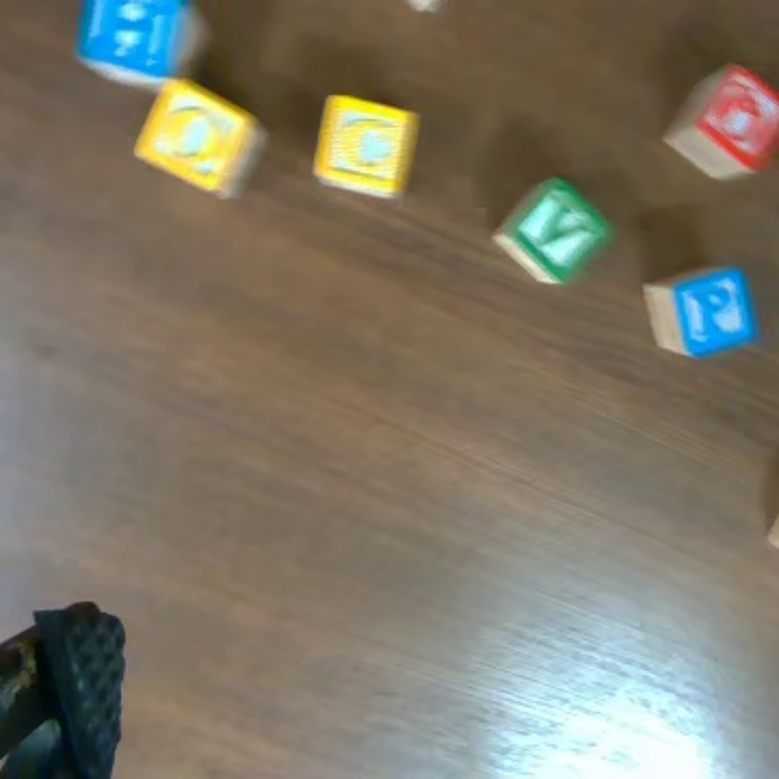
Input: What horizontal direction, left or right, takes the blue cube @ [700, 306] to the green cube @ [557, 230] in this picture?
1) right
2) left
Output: 2) left
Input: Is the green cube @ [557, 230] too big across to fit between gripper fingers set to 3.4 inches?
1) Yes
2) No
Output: 2) No
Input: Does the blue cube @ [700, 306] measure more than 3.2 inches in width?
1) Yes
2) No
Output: 2) No
